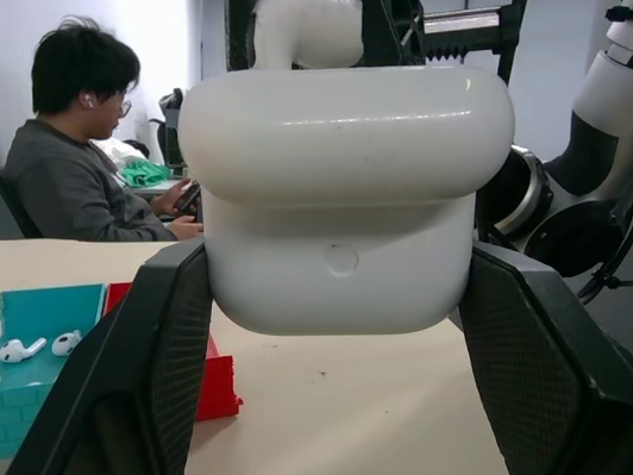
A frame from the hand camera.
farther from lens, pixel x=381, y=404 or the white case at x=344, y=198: pixel x=381, y=404
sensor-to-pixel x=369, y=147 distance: 7.1 centimetres
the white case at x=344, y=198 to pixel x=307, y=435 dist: 21.1 centimetres
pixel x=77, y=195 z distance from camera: 85.6 centimetres
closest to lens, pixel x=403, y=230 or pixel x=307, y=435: pixel x=403, y=230
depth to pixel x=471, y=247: 9.1 centimetres
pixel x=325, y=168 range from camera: 7.2 centimetres
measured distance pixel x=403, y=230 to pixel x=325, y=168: 2.0 centimetres
